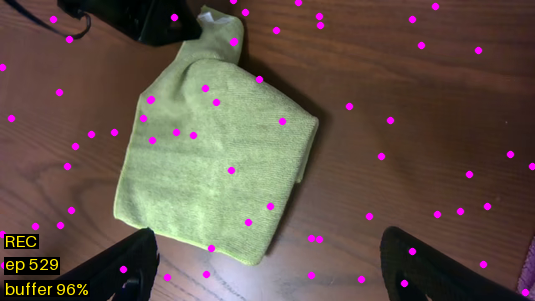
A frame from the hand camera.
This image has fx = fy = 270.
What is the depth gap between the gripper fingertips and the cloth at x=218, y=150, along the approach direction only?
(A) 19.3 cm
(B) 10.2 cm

A

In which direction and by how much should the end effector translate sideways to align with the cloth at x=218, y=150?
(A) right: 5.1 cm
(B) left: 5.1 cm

B

